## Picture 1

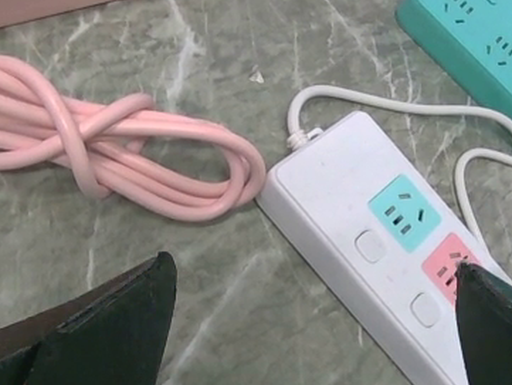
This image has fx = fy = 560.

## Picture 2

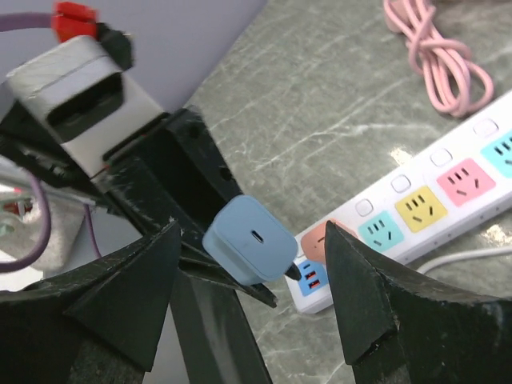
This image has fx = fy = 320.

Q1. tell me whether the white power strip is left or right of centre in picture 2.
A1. right

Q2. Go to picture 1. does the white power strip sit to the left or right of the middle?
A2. right

